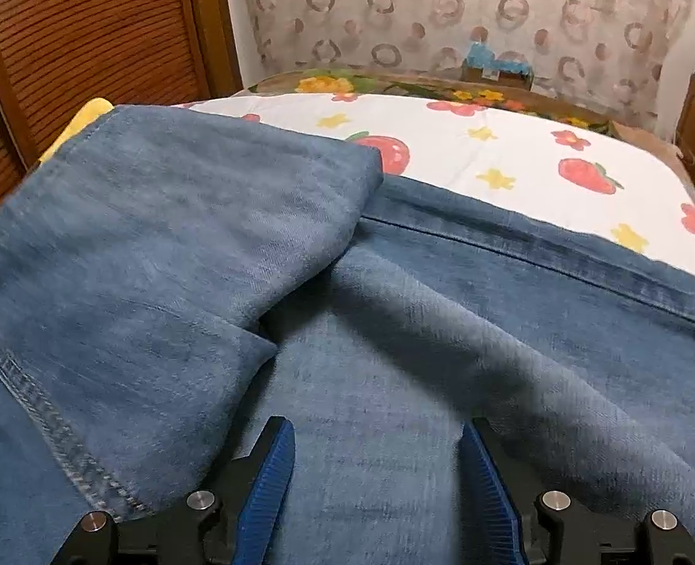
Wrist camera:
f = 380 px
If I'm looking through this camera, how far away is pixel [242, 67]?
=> Roughly 190.9 centimetres from the viewpoint.
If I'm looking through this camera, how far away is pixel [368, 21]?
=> Roughly 168.2 centimetres from the viewpoint.
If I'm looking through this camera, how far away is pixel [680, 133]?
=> Roughly 135.4 centimetres from the viewpoint.
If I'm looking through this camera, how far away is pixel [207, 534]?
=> Roughly 6.2 centimetres from the viewpoint.
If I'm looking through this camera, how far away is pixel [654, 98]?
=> Roughly 135.1 centimetres from the viewpoint.
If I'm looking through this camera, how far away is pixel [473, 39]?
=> Roughly 160.1 centimetres from the viewpoint.
